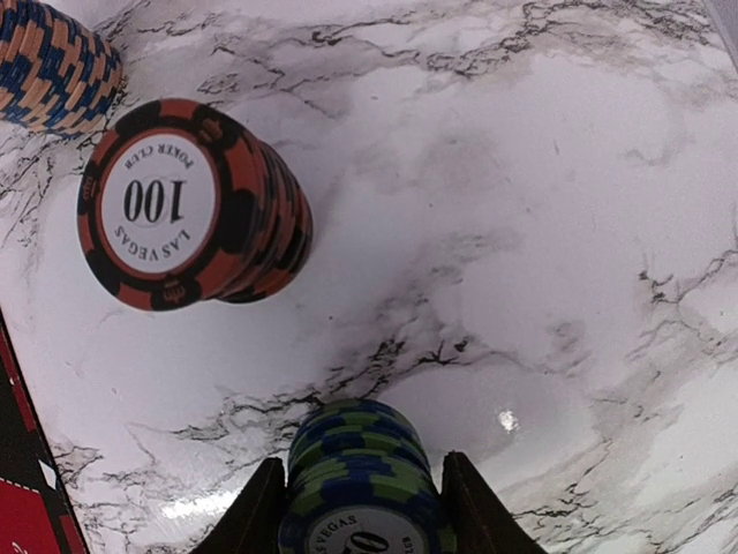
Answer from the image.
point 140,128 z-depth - 6.4 centimeters
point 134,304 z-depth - 6.6 centimeters
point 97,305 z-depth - 11.7 centimeters
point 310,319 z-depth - 11.3 centimeters
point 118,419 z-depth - 11.9 centimeters
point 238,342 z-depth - 11.4 centimeters
